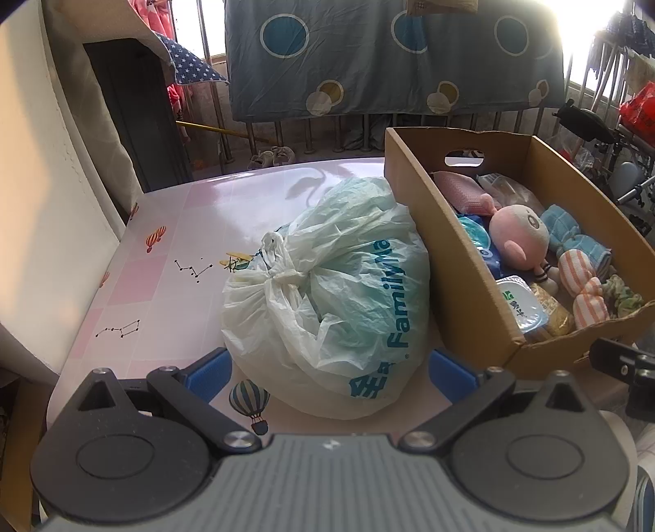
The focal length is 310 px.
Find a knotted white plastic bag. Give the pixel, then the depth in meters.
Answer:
[335, 282], 0.273 meters

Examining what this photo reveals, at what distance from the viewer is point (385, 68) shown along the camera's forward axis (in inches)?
45.35

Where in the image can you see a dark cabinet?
(131, 111)

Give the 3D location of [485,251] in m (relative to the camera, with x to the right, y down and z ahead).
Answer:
(0.190, -0.033, 0.337)

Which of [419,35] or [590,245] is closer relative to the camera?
[590,245]

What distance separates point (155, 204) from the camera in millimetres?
550

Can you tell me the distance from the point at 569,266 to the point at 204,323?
470 millimetres

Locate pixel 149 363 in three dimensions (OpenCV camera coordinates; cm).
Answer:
(-22.0, 10.3, 31.5)

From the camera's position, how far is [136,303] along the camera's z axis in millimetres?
386

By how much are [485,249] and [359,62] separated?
4.058 ft

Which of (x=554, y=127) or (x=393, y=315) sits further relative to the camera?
(x=554, y=127)

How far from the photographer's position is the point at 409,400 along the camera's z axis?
27.4 centimetres

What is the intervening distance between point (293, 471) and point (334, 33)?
1483 millimetres

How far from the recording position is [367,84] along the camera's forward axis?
121.6cm

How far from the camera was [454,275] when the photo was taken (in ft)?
0.871

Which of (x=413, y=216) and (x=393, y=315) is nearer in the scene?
(x=393, y=315)

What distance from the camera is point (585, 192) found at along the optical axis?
333 millimetres

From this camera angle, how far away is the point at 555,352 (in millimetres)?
185

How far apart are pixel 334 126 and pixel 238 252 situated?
1.296 m

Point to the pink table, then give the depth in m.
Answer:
(172, 261), 0.439 m
